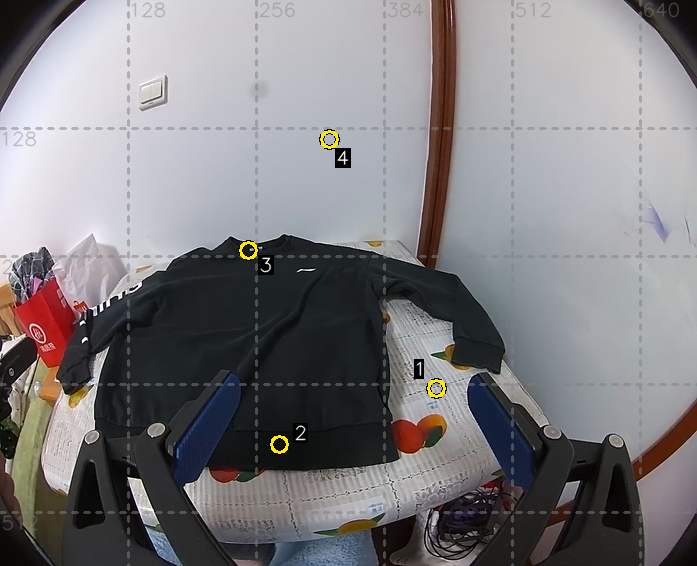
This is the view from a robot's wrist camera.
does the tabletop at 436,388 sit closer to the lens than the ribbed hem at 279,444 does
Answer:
no
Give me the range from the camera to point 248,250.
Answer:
27.5 inches
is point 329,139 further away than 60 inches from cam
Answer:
no
